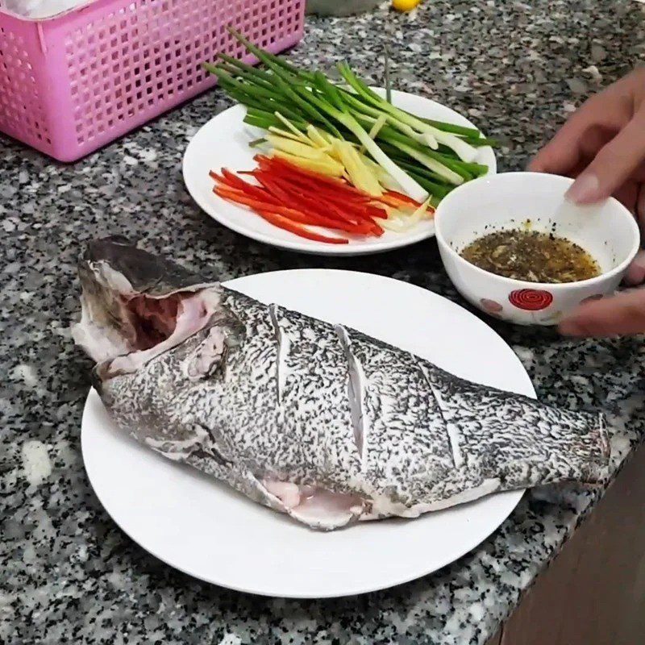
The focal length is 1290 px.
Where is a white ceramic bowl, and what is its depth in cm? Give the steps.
Pixel: (546, 218)
Opposite edges: (436, 232), (634, 253)
Apparent size = √((634 - 436)² + (253 - 232)²) = 199 px
Physical size ≈ 12.0 cm
Distance from the camera = focal length · physical size / apparent size = 1290 · 12.0 / 199 = 77.8 cm
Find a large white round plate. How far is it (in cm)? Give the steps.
Pixel: (268, 534)
Opposite edges: (149, 551), (507, 347)
Apparent size = √((507 - 149)² + (551 - 347)²) = 412 px
Physical size ≈ 20.1 cm
Distance from the camera = focal length · physical size / apparent size = 1290 · 20.1 / 412 = 62.9 cm
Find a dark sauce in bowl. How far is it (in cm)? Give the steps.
Pixel: (530, 256)
Opposite edges: (464, 248), (598, 266)
Apparent size = √((598 - 464)² + (266 - 248)²) = 135 px
Physical size ≈ 8.2 cm
Distance from the camera = focal length · physical size / apparent size = 1290 · 8.2 / 135 = 78.4 cm
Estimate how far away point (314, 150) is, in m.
0.859
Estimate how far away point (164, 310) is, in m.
0.681
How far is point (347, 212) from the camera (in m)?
0.812
